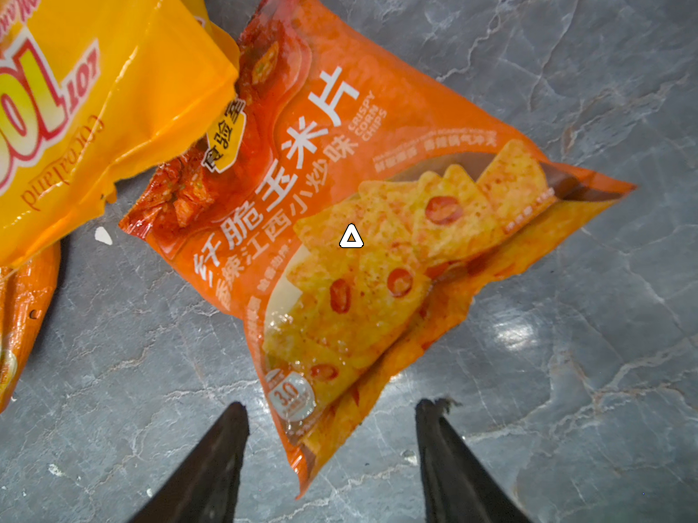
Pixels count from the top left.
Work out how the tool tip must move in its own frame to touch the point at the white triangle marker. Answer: right: 0.8 cm, up: 5.1 cm, forward: 2.2 cm
